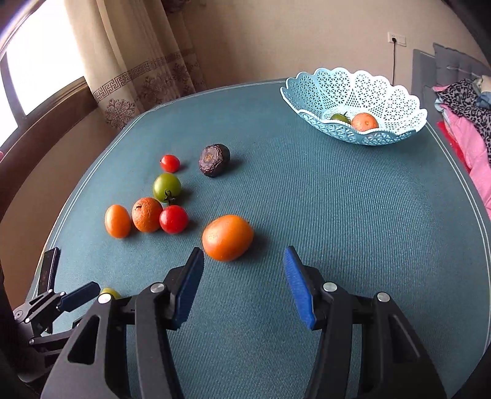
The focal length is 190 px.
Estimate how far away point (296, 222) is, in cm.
16.7
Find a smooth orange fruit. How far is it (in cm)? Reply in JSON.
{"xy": [227, 237], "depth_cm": 14.0}
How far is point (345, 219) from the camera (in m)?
0.15
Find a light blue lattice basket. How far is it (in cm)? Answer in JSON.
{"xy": [318, 96], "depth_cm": 27.3}
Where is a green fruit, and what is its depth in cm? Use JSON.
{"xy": [166, 184], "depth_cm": 20.2}
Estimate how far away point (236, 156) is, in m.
0.24
